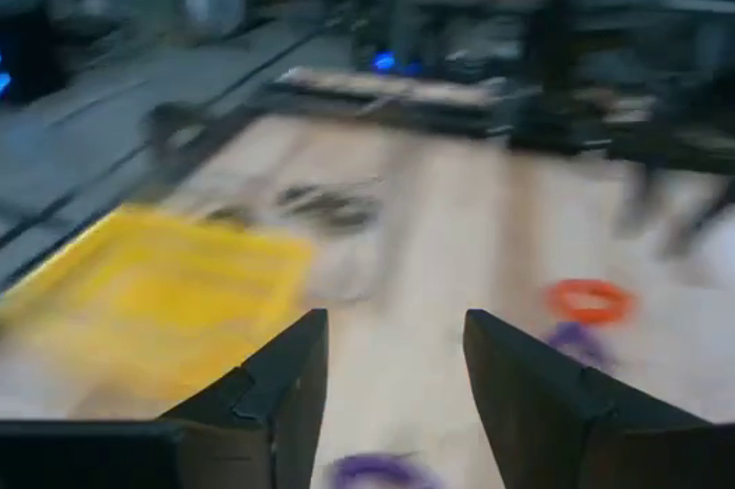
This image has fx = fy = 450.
<question>Suppose you skip the purple keychain at 385,467 except when it is farther from the camera than the orange keychain at 573,289. Do you skip the purple keychain at 385,467?</question>
<answer>yes</answer>
<question>Suppose the gripper picks items starting from the bottom of the frame and working up. Which of the purple keychain at 385,467 or the orange keychain at 573,289 does it pick second?</question>
<answer>the orange keychain</answer>
<question>If the orange keychain at 573,289 must end up exactly halfway across the photo, which way does it travel, left or right?</question>
<answer>left</answer>
<question>If y counts upward from the bottom of the image, does max(y of the orange keychain at 573,289, y of the purple keychain at 385,467) equal the y of the orange keychain at 573,289?</question>
<answer>yes</answer>
